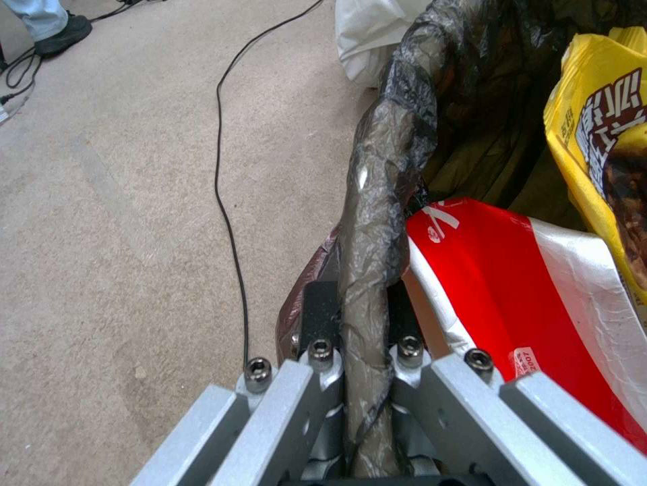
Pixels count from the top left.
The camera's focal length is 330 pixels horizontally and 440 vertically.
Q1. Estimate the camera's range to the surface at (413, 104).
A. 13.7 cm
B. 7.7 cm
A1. A

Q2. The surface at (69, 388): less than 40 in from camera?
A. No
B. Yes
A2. B

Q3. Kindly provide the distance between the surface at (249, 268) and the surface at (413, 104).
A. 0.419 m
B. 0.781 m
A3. A

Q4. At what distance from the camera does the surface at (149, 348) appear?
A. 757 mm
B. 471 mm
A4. B

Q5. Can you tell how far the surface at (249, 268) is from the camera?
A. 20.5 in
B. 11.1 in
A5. A

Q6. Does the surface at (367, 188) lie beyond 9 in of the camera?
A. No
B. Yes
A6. A

